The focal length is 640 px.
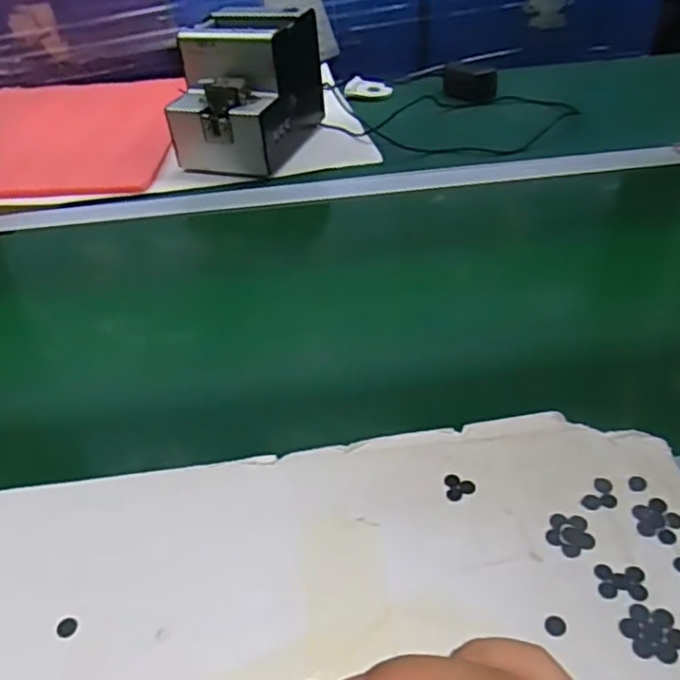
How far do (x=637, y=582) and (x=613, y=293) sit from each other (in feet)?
2.818

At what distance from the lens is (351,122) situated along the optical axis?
870mm

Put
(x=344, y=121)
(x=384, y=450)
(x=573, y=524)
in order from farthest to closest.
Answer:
(x=344, y=121) > (x=384, y=450) > (x=573, y=524)

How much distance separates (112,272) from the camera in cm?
122.4

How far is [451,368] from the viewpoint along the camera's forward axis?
4.217 feet

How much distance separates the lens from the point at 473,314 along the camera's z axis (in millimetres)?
1252

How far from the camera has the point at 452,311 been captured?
4.125 feet

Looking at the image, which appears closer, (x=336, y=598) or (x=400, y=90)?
(x=336, y=598)

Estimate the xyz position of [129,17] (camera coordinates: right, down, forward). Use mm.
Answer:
(-332, -509, 1015)

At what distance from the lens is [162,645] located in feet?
1.104

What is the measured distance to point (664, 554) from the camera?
13.97 inches

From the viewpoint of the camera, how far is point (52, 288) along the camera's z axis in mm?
1206

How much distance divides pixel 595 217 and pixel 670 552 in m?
0.877

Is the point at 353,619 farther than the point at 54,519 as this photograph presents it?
No

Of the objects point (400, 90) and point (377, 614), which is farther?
point (400, 90)

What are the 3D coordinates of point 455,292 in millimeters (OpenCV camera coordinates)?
(224, -91, 1249)

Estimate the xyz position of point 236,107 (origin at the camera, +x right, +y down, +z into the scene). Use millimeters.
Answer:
(-118, -263, 728)

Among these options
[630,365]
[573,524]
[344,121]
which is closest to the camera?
[573,524]

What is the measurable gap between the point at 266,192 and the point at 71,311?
0.646 meters

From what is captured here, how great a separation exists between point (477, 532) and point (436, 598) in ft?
0.162

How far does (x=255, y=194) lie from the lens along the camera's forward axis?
0.754 m

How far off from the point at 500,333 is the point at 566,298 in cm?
13.6

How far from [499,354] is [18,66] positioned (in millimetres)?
974
